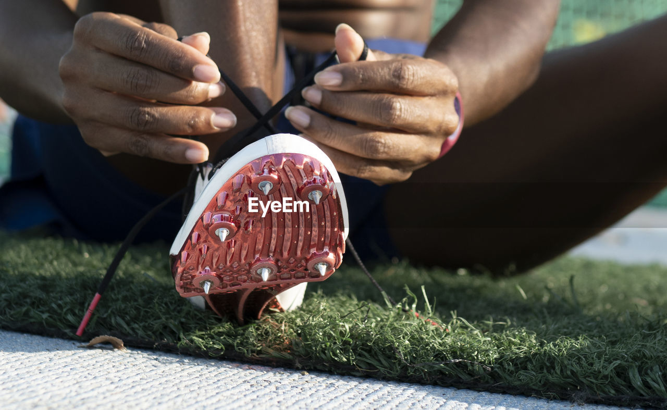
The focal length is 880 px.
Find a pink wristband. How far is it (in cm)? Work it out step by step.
Position in the image: (458, 128)
Opposite edges: (441, 157), (460, 93)
Span in pixels = √((460 − 441)² + (157 − 93)²) = 67 px
Real span ≈ 4.5 cm
Distance from the camera = focal length × real span ÷ span in pixels = 880 × 4.5 ÷ 67 = 59.1 cm
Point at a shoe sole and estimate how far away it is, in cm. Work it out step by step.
Position in the image: (261, 233)
Opposite edges: (190, 297), (326, 157)
Span in pixels = √((326 − 190)² + (297 − 157)²) = 195 px
Real span ≈ 10.6 cm
Distance from the camera = focal length × real span ÷ span in pixels = 880 × 10.6 ÷ 195 = 47.8 cm
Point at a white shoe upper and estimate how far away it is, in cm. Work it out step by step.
Position in the image: (231, 170)
Opposite edges: (188, 298), (308, 140)
Span in pixels = √((308 − 188)² + (298 − 140)²) = 198 px
Real span ≈ 10.5 cm
Distance from the camera = focal length × real span ÷ span in pixels = 880 × 10.5 ÷ 198 = 46.7 cm
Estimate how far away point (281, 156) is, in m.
0.464
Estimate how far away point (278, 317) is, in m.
0.540
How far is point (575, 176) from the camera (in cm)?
74.4
